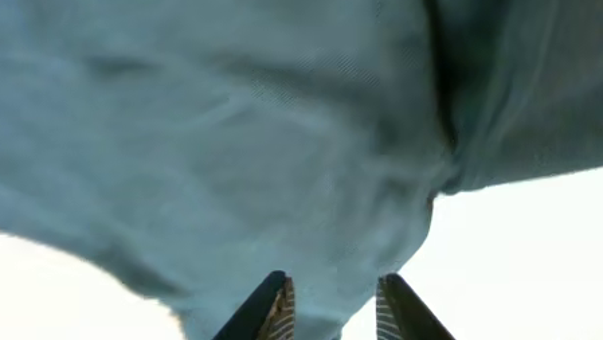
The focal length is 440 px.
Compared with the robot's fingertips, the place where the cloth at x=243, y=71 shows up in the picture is higher.
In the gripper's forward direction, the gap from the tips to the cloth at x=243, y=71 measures 4.5 inches.
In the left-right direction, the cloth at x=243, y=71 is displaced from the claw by 1.6 inches to the left.
